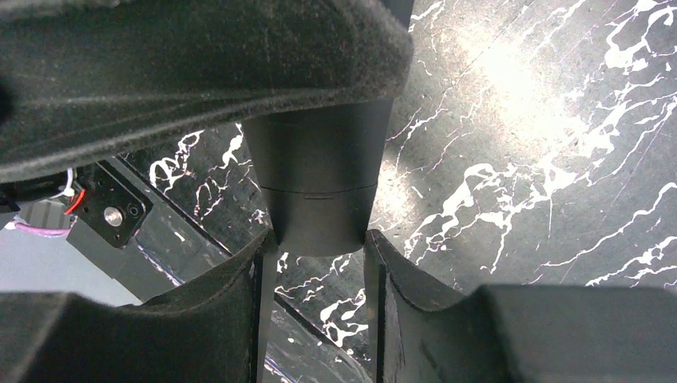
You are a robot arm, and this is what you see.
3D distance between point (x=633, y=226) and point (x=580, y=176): 54 mm
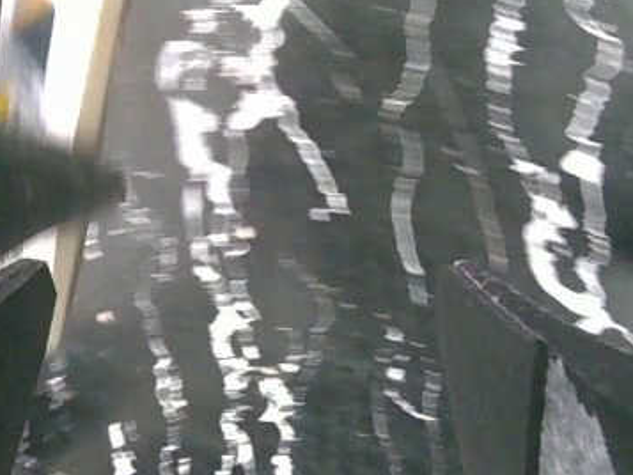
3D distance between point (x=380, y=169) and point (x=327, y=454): 110 mm
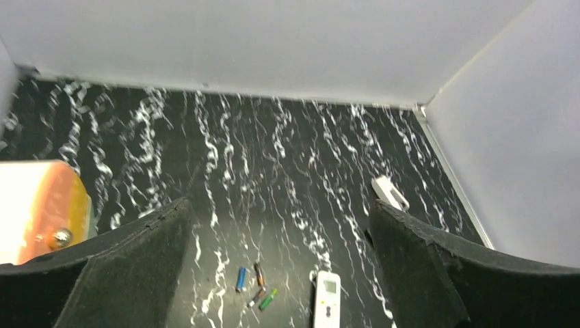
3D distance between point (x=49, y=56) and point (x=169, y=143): 322 mm
